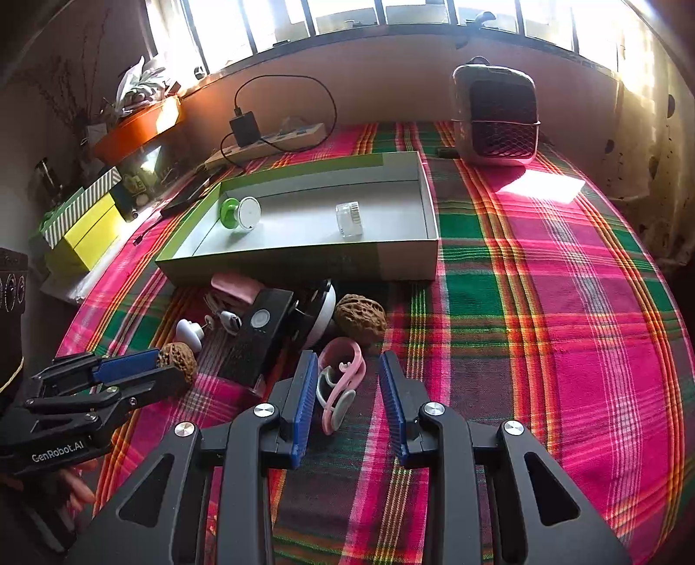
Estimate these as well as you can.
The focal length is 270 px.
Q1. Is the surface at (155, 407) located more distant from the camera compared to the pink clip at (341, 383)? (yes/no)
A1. yes

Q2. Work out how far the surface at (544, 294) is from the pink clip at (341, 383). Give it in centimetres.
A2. 15.0 centimetres

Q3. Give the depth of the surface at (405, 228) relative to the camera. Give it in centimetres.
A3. 21.6 centimetres

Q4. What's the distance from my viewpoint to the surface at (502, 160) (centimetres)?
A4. 26.0 centimetres

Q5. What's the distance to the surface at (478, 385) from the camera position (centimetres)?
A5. 12.4 centimetres

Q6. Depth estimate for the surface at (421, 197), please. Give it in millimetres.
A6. 241 millimetres

